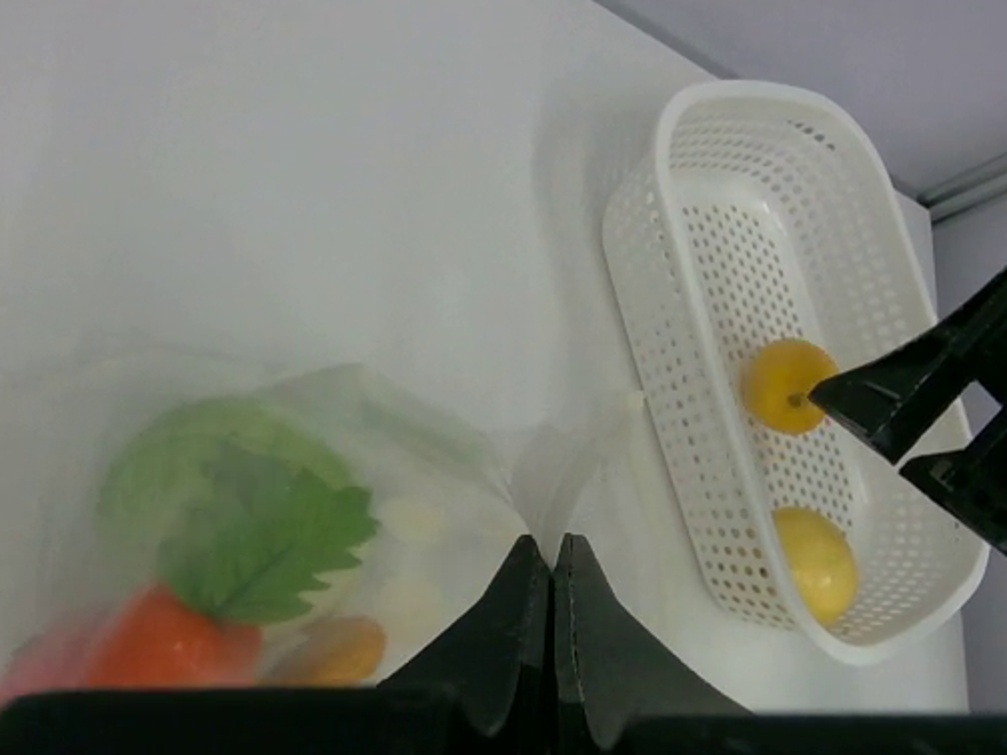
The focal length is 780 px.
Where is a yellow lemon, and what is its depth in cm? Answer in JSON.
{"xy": [823, 565], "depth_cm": 44.9}
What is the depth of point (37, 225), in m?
0.32
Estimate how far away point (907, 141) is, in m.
0.71
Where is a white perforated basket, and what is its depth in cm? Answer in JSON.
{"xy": [757, 233], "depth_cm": 58.9}
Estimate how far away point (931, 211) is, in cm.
79.1
